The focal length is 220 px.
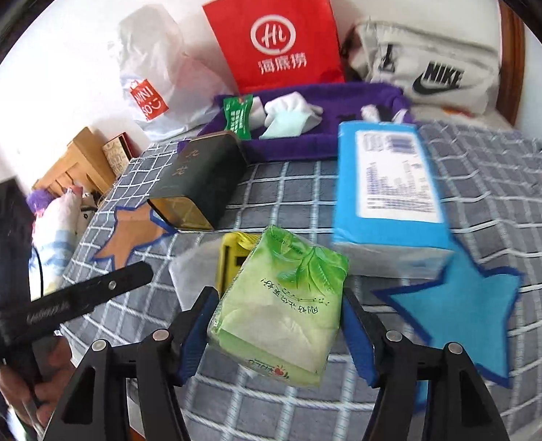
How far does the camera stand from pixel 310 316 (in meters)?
0.094

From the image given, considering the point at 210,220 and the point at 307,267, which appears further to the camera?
the point at 210,220

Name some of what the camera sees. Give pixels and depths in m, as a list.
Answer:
- purple tray (309, 148): 0.268 m
- green packet (238, 116): 0.355 m
- checked bedspread (273, 408): 0.127 m

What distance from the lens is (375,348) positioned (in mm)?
65

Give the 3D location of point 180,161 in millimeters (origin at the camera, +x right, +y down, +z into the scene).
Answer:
(-114, -76, 261)

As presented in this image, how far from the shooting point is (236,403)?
13.5cm

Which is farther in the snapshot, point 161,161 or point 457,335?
point 161,161

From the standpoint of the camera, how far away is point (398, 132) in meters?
0.192

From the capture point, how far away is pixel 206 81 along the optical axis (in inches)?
15.74

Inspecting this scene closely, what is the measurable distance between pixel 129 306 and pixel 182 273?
89 mm

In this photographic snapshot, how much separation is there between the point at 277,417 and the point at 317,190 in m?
0.229

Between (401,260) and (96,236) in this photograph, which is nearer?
(401,260)

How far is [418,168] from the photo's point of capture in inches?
6.25

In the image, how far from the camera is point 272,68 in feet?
1.241

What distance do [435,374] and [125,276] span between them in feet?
0.623

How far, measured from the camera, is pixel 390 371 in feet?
0.169

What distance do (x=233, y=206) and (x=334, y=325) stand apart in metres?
0.206

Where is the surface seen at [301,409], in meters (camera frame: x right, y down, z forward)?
(0.022, 0.140, 0.122)
